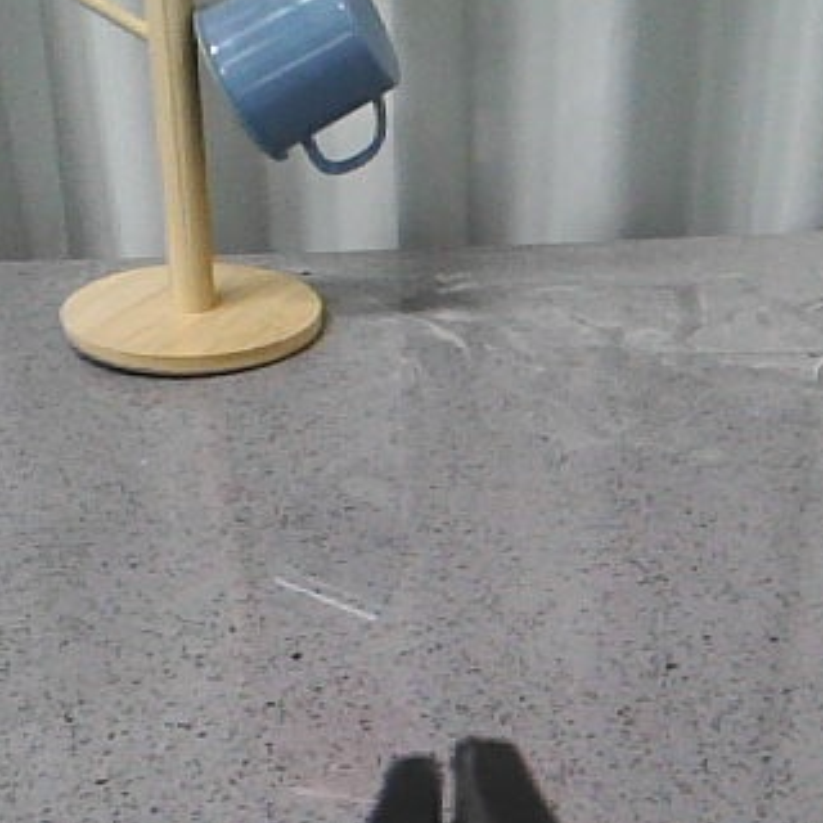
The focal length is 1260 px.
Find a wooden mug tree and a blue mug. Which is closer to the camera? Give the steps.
Wooden mug tree: at (189, 315), depth ≈ 60.7 cm
Blue mug: at (299, 50), depth ≈ 53.2 cm
Compare the depths: 53.2 < 60.7
Closer: blue mug
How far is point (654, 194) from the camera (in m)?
0.779
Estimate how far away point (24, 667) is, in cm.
37.7
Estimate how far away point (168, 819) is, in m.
0.316
